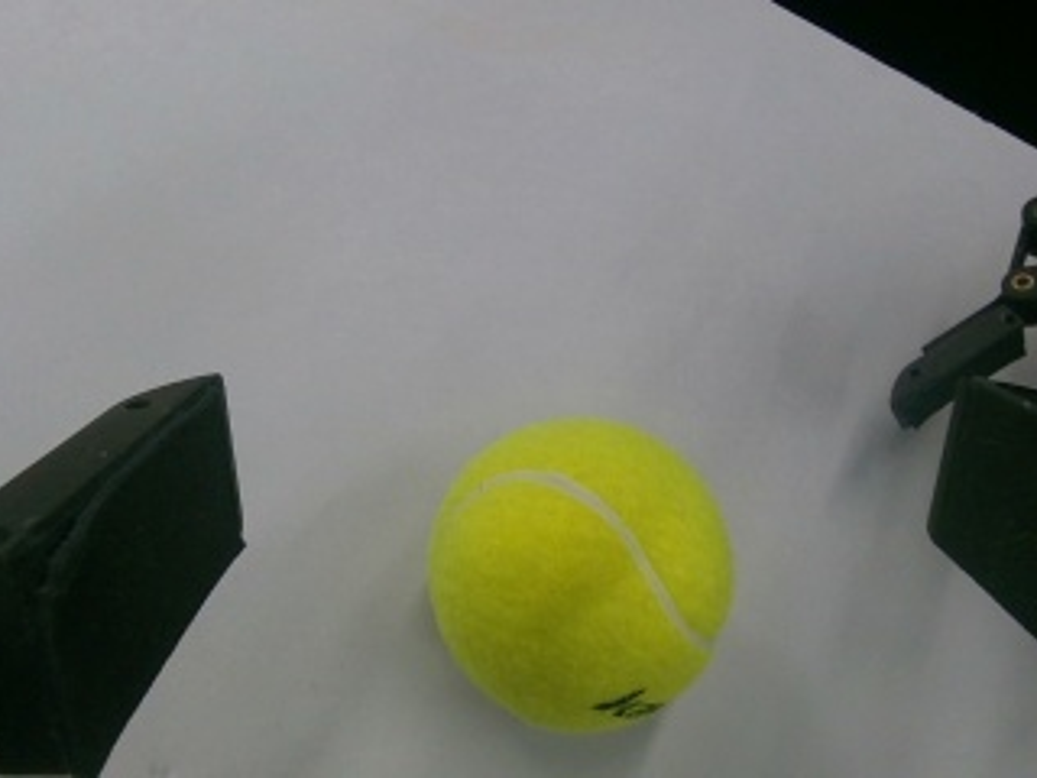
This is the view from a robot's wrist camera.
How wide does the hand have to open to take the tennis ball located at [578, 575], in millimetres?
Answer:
62
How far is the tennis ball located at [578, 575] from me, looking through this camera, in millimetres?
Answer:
127
